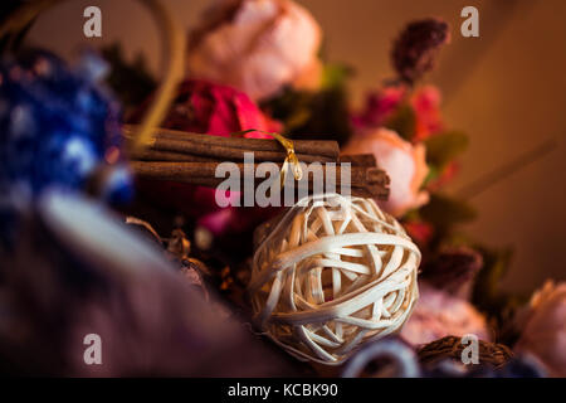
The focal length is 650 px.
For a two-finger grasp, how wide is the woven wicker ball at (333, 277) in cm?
5.0cm
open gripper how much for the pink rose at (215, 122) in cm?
4.7cm
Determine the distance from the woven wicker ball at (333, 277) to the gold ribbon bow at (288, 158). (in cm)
4.0cm
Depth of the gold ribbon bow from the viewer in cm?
20.0cm
